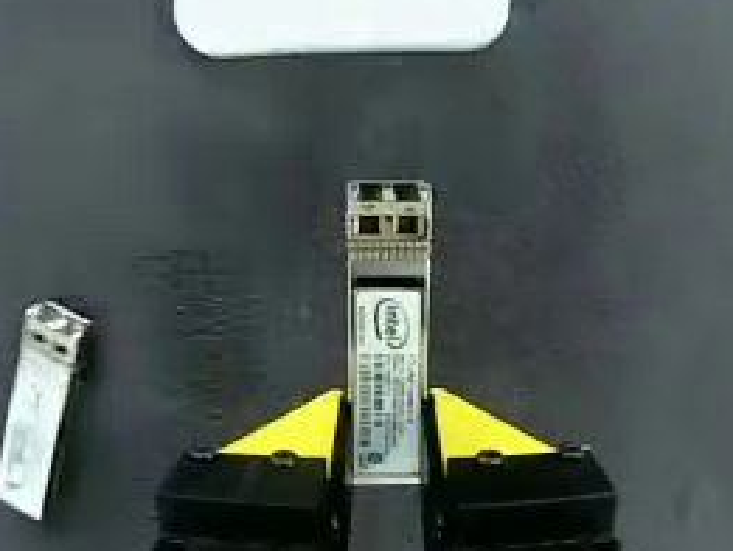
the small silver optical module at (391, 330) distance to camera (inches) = 4.3
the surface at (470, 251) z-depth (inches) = 5.3
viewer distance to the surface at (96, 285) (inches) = 5.2
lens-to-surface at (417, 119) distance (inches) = 5.2
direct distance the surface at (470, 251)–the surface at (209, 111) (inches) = 2.7
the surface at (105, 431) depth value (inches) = 5.3
